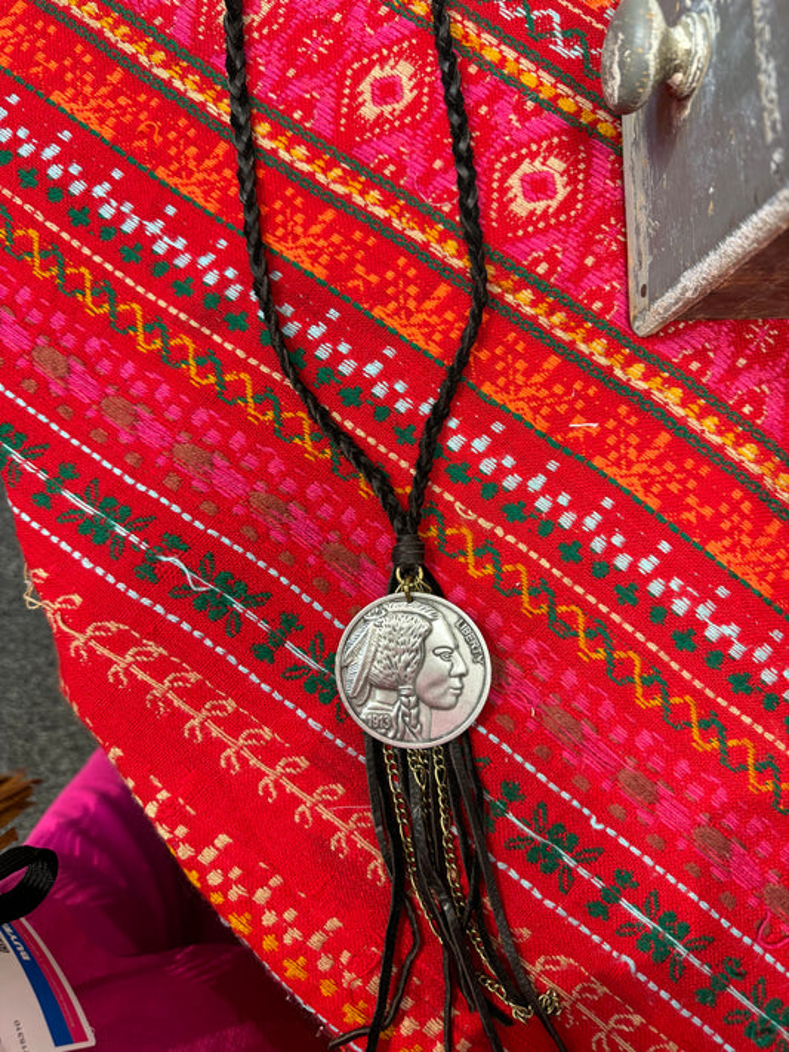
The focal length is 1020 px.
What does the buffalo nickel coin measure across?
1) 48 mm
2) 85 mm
1
